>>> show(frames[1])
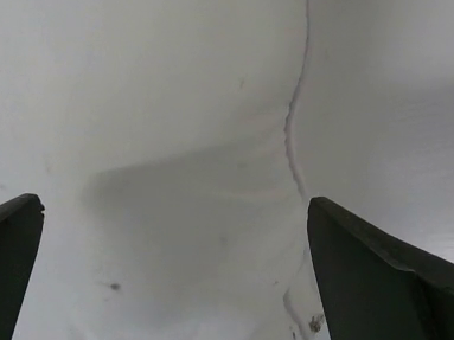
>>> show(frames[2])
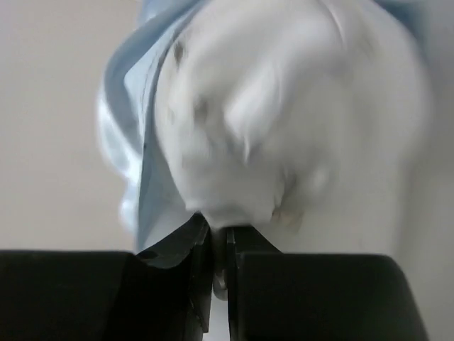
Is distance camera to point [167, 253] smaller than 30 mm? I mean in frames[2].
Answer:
No.
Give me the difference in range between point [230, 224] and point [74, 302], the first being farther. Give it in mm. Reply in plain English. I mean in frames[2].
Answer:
The depth of point [230, 224] exceeds that of point [74, 302] by 74 mm.
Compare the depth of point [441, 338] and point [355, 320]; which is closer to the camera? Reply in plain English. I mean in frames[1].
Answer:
In the depth comparison of point [441, 338] and point [355, 320], the closer one is point [441, 338].
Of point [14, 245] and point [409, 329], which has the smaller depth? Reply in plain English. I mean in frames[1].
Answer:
Checking point [14, 245] against point [409, 329], the one with less depth is point [409, 329].
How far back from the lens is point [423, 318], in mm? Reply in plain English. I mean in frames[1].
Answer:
The range from the camera to point [423, 318] is 82 mm.
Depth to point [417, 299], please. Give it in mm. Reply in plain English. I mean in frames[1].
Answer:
The distance between the camera and point [417, 299] comes out to 84 mm.
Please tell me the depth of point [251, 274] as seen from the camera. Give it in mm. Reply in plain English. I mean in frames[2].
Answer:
Point [251, 274] sits 32 mm from the camera.
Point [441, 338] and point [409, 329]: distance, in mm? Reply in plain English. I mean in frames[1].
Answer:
Measured point to point, point [441, 338] and point [409, 329] are 11 mm apart.
